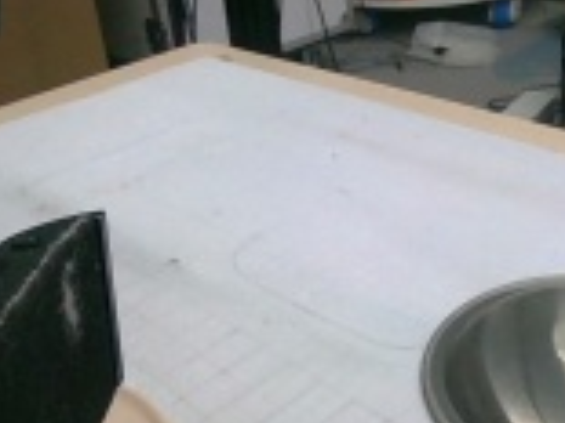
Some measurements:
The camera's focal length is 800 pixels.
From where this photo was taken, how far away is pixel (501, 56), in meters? Roughly 2.614 m
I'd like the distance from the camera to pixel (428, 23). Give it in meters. Roughly 2.942 m
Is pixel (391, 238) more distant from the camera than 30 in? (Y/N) N
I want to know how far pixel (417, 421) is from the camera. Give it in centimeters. Roughly 31.8 cm
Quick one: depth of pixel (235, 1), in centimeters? Roughly 158.1 cm
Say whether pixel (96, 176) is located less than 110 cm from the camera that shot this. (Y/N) Y
